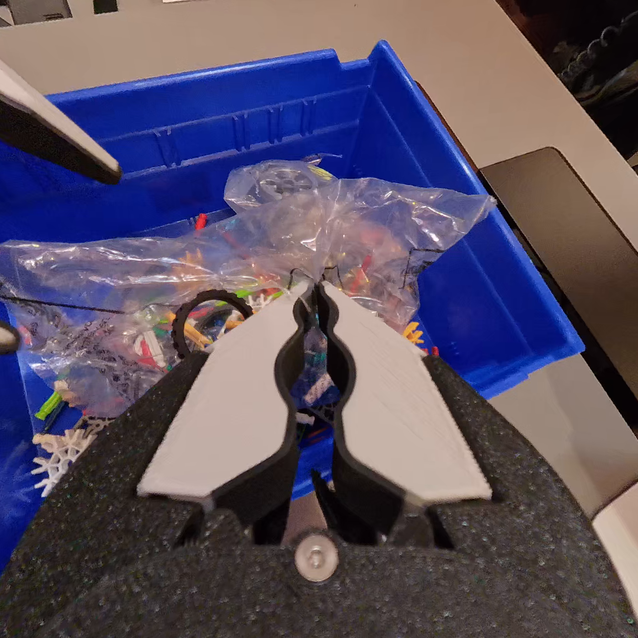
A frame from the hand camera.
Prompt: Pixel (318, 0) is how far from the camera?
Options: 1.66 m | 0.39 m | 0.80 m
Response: 0.39 m

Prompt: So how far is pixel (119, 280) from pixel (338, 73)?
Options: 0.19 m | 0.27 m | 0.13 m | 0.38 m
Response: 0.19 m

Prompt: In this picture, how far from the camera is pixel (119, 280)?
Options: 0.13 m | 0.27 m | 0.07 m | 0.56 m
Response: 0.13 m

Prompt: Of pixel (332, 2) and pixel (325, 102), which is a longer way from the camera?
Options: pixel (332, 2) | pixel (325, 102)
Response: pixel (332, 2)

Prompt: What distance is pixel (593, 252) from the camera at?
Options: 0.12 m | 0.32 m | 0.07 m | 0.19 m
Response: 0.32 m

